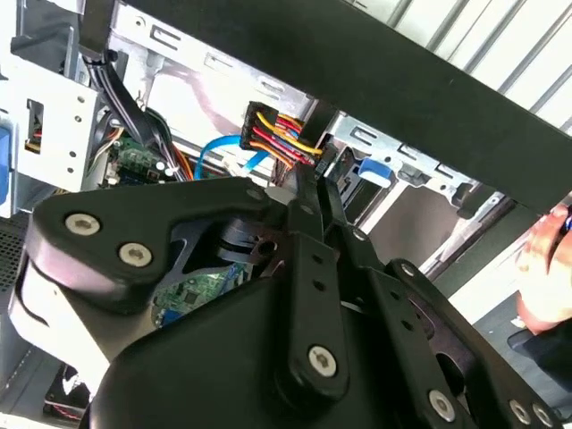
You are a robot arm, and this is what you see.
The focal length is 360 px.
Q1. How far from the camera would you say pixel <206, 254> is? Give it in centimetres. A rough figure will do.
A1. 11 centimetres.

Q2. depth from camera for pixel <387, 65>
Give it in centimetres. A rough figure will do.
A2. 14 centimetres.

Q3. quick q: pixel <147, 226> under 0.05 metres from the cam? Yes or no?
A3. No.

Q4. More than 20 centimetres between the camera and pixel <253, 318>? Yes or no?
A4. No.

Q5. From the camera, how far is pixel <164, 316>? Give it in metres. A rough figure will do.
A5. 0.47 metres.

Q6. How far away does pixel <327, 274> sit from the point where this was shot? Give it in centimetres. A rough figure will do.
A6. 9 centimetres.

